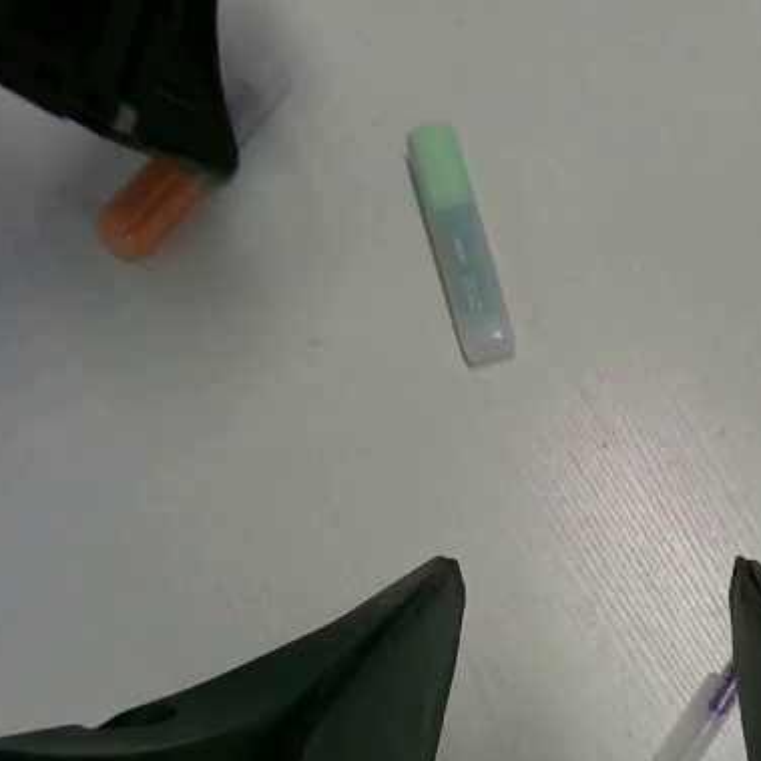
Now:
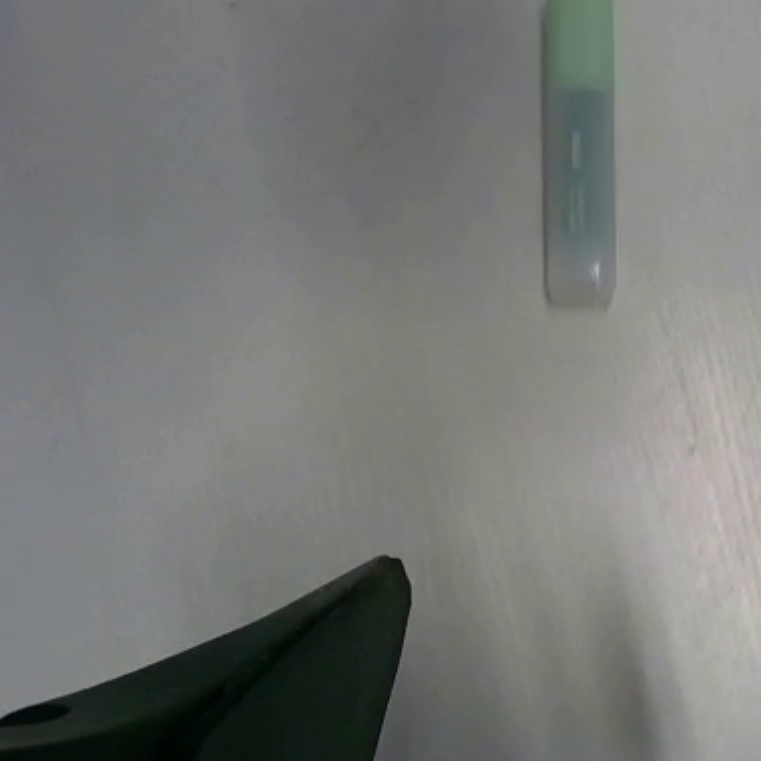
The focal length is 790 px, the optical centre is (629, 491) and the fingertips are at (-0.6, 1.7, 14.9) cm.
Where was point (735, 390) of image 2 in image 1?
[625, 392]
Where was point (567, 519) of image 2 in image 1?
[523, 516]
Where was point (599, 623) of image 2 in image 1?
[569, 586]
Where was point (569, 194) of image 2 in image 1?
[463, 282]
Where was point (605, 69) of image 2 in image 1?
[465, 187]
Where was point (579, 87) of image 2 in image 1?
[449, 204]
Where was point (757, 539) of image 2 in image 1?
[673, 496]
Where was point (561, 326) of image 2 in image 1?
[481, 377]
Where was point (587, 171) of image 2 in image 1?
[472, 264]
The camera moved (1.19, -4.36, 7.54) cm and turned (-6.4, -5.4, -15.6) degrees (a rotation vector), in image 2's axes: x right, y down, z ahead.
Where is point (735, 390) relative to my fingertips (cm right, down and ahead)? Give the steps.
In image 1: (625, 392)
Lens distortion: small
With the camera's turn undone = (625, 392) rotated by (6.4, 5.4, 15.6) degrees = (739, 314)
Parallax in y = 314 - 390 = -76 px
Pixels from centre = 314 - 491 = -177 px
Depth = (focal length · move down - pixels from centre · move ahead) / parallax = (790 · (-4.36) - (-177) · 7.54) / (-76) = (-3444.4 - (-1334.58)) / (-76) = -2109.82 / (-76) = 27.8 cm
Right of the camera = (x - centre x) · depth / focal length = (735 - 629) · 27.8 / 790 = 3.7 cm
Down from the camera = (y - centre y) · depth / focal length = (390 - 491) · 27.8 / 790 = -3.6 cm
Offset = (right, down, depth) - fingertips = (3.7, -3.6, 27.8) - (-0.6, 1.7, 14.9) = (4.3, -5.3, 12.9) cm
If I closed now, would that point be between the fingertips? no
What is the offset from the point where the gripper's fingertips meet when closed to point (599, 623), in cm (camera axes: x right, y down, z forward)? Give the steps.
In image 1: (569, 586)
Lens distortion: small
With the camera's turn undone = (569, 586) rotated by (6.4, 5.4, 15.6) degrees = (632, 489)
Parallax in y = 489 - 623 = -134 px
Pixels from centre = 489 - 491 = -2 px
Depth = (focal length · move down - pixels from centre · move ahead) / parallax = (790 · (-4.36) - (-2) · 7.54) / (-134) = (-3444.4 - (-15.08)) / (-134) = -3429.32 / (-134) = 25.6 cm
Right of the camera = (x - centre x) · depth / focal length = (599 - 629) · 25.6 / 790 = -1.0 cm
Down from the camera = (y - centre y) · depth / focal length = (623 - 491) · 25.6 / 790 = 4.3 cm
Offset = (right, down, depth) - fingertips = (-1.0, 4.3, 25.6) - (-0.6, 1.7, 14.9) = (-0.4, 2.6, 10.7) cm
If I closed now, would that point be between the fingertips? no
